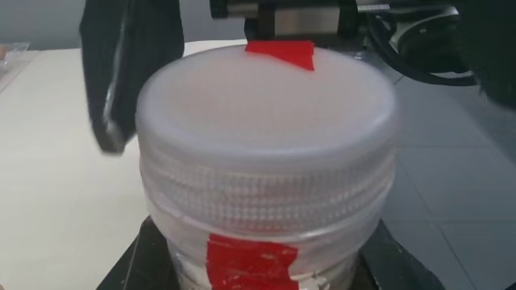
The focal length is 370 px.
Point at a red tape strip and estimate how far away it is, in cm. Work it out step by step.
Location: (249, 274)
Endpoints: (212, 285), (297, 285)
Apparent span = 297 − 212 = 85 px
True span ≈ 1.3 cm
Depth = focal length × true span / apparent span = 370 × 1.3 / 85 = 5.7 cm
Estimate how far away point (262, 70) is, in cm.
6.0
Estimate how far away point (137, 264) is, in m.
0.065
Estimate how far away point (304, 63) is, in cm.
6.0
